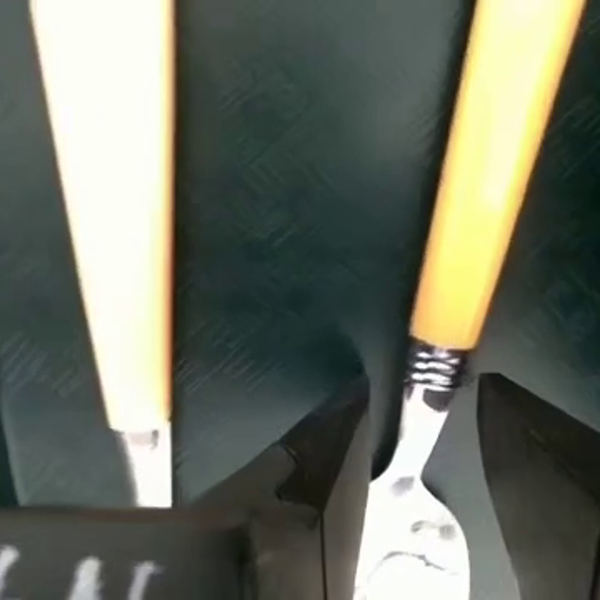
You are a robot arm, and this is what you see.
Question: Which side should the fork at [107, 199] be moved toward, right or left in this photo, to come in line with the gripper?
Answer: Right.

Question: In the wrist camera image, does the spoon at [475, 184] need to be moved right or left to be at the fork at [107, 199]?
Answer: Left.

